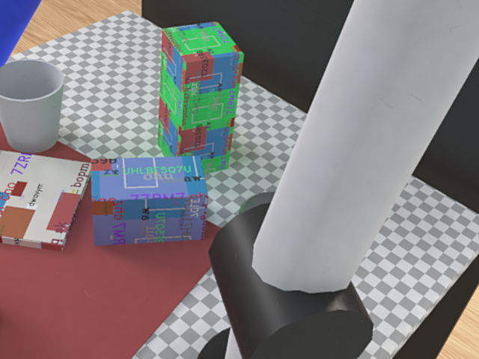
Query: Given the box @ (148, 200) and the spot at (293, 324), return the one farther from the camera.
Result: box @ (148, 200)
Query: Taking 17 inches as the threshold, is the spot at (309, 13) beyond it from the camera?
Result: Yes.
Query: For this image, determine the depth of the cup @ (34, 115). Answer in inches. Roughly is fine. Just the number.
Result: 31
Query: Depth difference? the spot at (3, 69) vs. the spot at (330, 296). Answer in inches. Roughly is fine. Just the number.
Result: 14
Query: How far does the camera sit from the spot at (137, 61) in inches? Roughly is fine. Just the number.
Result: 41
